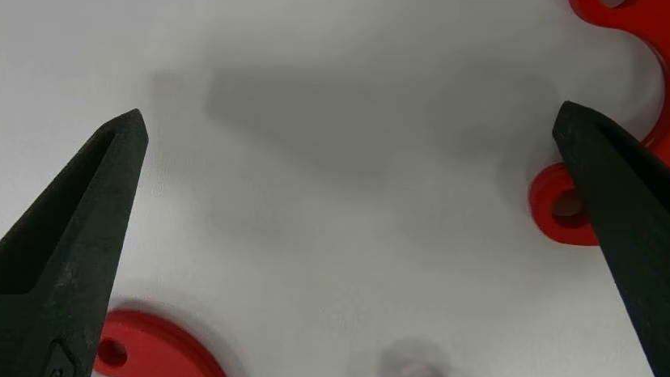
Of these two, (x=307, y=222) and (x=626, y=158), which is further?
(x=307, y=222)

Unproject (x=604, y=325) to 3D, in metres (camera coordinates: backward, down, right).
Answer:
(-0.130, 0.033, 0.065)

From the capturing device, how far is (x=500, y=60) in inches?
4.52

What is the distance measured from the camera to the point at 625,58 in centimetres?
11.1

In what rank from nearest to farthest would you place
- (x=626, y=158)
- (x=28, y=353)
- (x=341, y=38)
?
(x=28, y=353), (x=626, y=158), (x=341, y=38)

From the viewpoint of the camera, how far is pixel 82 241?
8.3cm

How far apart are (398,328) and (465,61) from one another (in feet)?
0.229

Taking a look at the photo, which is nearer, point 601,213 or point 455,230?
point 601,213

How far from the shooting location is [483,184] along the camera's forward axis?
0.124 m

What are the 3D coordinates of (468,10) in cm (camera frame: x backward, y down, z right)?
(-11.2, -3.9, 2.9)

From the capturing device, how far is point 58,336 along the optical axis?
0.247 feet

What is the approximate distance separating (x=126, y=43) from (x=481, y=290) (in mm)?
108

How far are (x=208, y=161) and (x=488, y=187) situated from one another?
6.9cm

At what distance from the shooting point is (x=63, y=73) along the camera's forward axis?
0.132 metres

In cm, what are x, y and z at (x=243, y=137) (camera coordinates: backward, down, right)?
(-12.9, -1.3, -2.3)

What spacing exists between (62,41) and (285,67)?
0.060 meters

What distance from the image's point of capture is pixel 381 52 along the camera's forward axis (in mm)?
118

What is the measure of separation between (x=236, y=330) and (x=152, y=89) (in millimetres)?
69

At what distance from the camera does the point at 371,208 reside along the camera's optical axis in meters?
0.130

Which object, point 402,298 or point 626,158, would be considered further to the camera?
point 402,298

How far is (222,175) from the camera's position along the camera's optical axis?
0.437ft

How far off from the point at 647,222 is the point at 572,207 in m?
0.036

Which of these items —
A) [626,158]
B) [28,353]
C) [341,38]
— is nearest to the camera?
[28,353]
